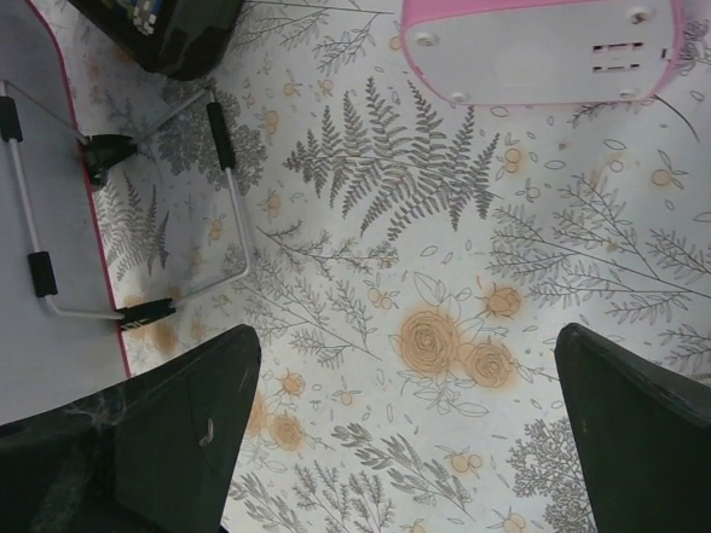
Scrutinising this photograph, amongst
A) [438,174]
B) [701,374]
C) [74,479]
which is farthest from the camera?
[438,174]

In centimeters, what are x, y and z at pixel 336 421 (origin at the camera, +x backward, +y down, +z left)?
(-37.1, 10.9, 1.2)

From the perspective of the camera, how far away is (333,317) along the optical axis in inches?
14.43

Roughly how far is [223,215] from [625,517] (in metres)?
0.37

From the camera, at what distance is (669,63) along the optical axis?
8.32 inches

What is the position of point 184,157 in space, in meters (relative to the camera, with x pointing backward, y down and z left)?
(-0.438, -0.088, 0.136)

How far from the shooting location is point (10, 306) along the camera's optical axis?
31.9 cm

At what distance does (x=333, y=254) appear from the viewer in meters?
0.36

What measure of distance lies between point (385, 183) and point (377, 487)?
0.674 ft

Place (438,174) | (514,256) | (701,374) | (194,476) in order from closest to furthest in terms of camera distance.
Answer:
1. (194,476)
2. (701,374)
3. (514,256)
4. (438,174)

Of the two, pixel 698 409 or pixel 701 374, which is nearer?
pixel 698 409

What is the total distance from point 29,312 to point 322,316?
0.577 feet

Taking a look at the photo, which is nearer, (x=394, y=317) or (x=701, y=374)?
(x=701, y=374)

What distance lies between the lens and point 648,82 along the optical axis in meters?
0.23

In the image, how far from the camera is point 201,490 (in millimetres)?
112

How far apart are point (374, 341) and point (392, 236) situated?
0.07m

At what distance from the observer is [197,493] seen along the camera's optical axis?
110mm

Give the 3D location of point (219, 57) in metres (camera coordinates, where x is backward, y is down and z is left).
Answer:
(-0.405, -0.157, 0.101)

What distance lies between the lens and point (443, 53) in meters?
0.23

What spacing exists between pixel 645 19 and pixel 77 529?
0.22m

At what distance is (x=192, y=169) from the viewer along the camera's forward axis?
43.3 centimetres

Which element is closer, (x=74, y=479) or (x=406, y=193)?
(x=74, y=479)

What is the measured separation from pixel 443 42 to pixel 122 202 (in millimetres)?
363
